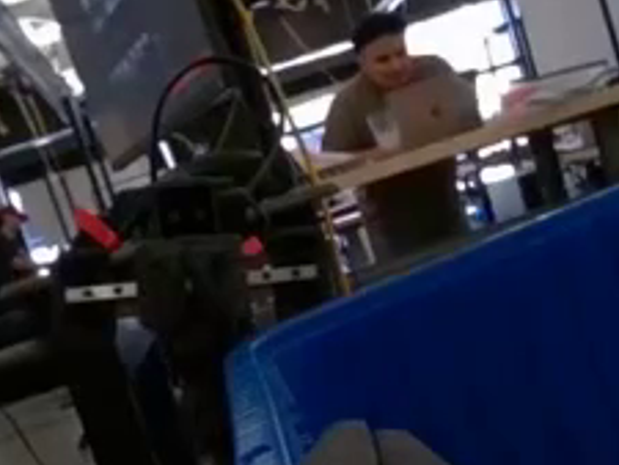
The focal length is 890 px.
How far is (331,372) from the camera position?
1.753 feet

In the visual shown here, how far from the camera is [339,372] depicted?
0.535m

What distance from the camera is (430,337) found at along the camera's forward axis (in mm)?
540

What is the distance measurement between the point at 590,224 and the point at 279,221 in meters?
0.214

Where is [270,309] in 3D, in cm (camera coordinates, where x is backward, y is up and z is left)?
(-63.7, -5.6, 2.8)

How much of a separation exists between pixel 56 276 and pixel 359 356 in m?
0.219

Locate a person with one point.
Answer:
(403, 89)

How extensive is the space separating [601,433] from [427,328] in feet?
0.415

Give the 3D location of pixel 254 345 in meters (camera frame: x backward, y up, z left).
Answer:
(-0.534, -0.068, 0.033)

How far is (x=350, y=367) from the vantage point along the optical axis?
1.757 ft

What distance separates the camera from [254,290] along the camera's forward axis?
0.624 meters

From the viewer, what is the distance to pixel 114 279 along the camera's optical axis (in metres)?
0.608

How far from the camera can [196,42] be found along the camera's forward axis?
1183 mm

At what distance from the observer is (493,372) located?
1.779ft

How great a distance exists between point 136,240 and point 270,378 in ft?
0.562
